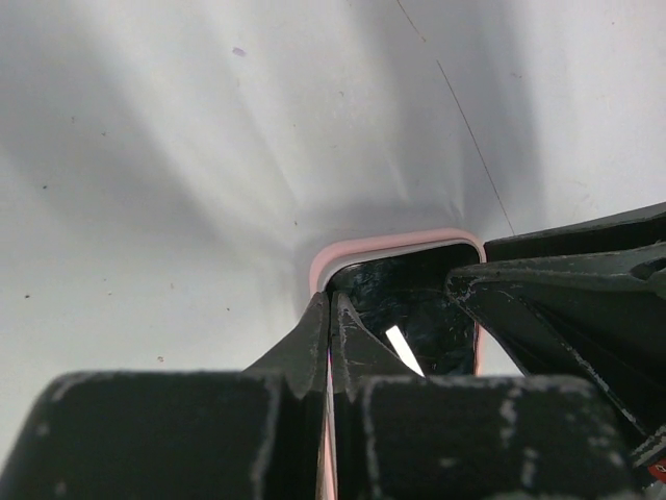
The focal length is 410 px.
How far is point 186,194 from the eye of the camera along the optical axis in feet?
0.481

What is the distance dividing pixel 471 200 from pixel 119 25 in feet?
0.471

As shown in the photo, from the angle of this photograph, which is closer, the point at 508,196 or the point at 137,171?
the point at 137,171

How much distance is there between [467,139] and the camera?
16.6 centimetres

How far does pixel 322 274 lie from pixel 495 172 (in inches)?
3.40

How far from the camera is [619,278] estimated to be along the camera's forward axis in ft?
0.337

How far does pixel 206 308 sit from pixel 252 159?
0.201 ft

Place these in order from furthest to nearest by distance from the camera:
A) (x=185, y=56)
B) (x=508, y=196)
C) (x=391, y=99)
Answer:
(x=508, y=196) > (x=391, y=99) > (x=185, y=56)

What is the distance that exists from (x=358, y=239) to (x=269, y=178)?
0.143 feet

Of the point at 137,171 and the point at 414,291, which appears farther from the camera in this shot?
the point at 414,291

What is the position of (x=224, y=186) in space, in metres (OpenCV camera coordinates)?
(-0.041, -0.024, 0.149)

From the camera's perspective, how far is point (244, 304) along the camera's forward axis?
0.165 metres

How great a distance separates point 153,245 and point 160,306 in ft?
0.081

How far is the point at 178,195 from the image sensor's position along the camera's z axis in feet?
0.479

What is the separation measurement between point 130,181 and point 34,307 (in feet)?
0.192

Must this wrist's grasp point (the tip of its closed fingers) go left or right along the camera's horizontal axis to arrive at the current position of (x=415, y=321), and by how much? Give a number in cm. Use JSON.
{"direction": "right", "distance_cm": 3.5}

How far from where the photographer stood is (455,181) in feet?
0.558

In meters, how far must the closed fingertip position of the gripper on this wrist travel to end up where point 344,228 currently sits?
0.032

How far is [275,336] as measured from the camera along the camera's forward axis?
17.2 cm

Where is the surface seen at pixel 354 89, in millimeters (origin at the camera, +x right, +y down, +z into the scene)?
(7, -60, 149)

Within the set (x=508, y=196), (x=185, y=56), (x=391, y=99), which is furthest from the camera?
(x=508, y=196)

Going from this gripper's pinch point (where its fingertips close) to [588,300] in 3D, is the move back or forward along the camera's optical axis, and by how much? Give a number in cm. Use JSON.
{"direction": "back", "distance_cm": 3.3}

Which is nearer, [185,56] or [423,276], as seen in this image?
[185,56]

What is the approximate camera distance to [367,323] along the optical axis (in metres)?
0.165

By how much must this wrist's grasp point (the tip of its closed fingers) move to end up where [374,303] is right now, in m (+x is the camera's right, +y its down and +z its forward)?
(0.017, 0.003, 0.014)

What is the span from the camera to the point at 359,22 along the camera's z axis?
0.466 ft

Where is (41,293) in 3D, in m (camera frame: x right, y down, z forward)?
(-0.106, 0.014, 0.145)
